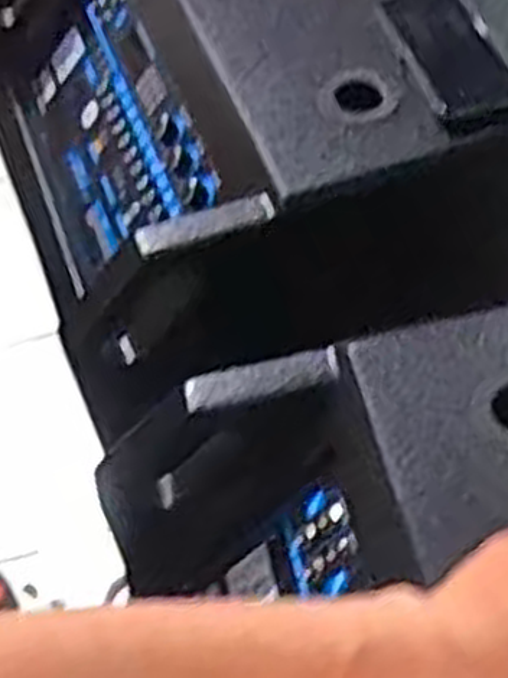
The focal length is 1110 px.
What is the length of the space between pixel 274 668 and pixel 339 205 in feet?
1.641

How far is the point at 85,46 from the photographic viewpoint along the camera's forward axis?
46.40 inches

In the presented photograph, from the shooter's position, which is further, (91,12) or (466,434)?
(91,12)

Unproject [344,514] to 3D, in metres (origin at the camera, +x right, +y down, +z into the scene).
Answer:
(0.060, 0.117, 0.732)

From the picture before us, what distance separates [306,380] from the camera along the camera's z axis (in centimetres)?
76.1

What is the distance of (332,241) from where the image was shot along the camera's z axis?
0.927m

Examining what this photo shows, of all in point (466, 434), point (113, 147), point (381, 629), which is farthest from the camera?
point (113, 147)

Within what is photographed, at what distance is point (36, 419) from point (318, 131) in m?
1.158

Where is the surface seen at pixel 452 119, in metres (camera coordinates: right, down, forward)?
(0.160, -0.177, 0.889)

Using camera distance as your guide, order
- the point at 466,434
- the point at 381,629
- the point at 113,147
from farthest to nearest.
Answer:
the point at 113,147, the point at 466,434, the point at 381,629

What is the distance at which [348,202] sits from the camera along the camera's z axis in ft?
2.930

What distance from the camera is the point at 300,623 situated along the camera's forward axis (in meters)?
0.469

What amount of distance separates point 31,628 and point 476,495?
1.082 feet

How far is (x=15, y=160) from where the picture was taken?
1.248 meters

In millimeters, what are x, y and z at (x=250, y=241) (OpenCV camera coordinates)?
(-2, -77, 888)

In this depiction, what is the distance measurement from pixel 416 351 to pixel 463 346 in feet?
0.107

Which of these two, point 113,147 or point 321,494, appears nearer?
point 321,494

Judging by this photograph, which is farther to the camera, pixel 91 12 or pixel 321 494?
pixel 91 12

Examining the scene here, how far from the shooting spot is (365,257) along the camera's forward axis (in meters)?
0.966

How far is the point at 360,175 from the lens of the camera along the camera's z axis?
869mm

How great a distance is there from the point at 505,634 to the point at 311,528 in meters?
0.279

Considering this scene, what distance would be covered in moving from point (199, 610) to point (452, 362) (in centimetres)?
33.3

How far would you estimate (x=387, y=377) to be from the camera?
74.3 centimetres
